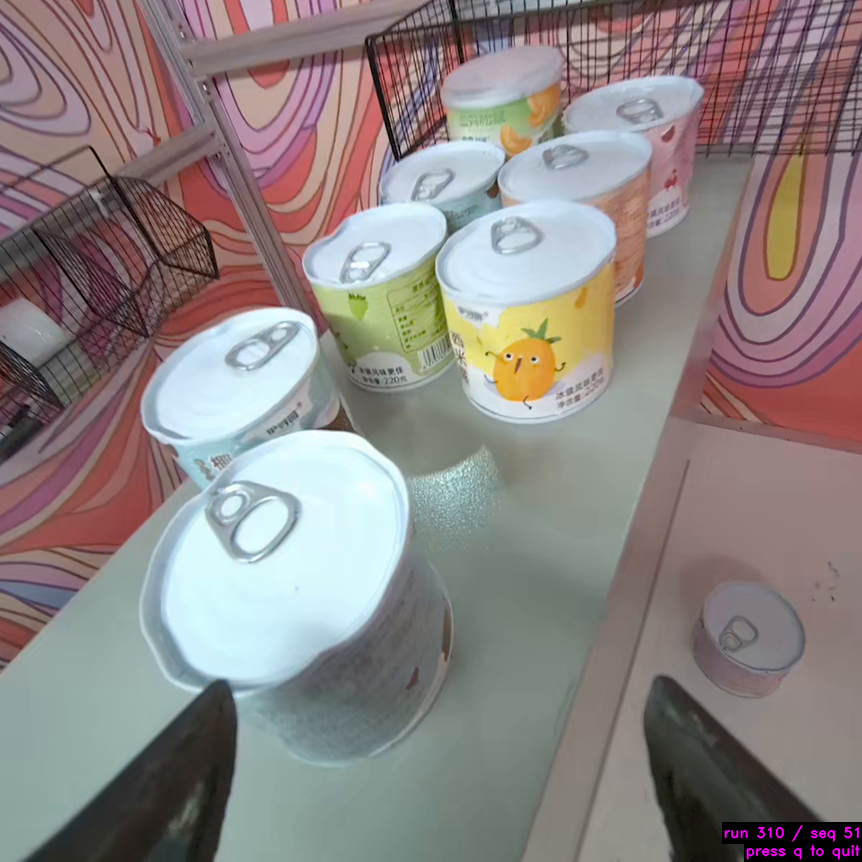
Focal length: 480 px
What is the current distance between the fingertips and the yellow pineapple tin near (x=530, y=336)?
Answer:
13 centimetres.
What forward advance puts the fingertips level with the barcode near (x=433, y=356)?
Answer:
18 centimetres.
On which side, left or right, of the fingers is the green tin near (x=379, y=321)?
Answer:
Left.
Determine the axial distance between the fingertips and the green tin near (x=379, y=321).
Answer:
17 centimetres.
